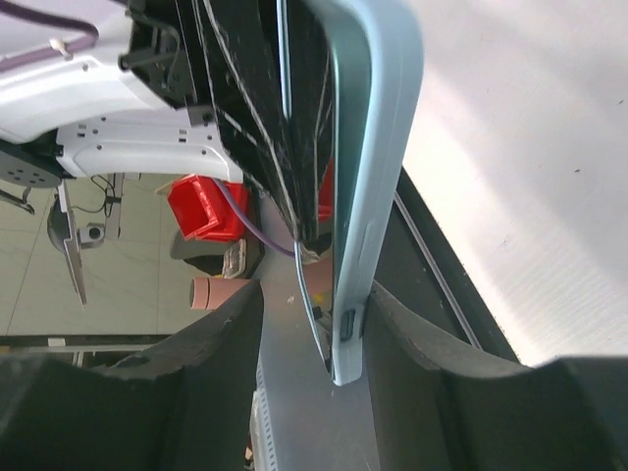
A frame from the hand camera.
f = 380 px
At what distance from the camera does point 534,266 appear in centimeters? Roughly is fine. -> around 27 centimetres
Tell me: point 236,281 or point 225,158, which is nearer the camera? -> point 225,158
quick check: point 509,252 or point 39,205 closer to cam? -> point 509,252
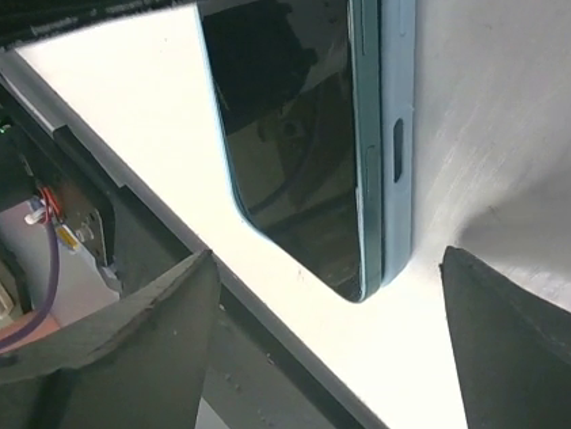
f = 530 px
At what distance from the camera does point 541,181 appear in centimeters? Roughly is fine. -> around 12 centimetres
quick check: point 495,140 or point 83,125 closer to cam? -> point 495,140
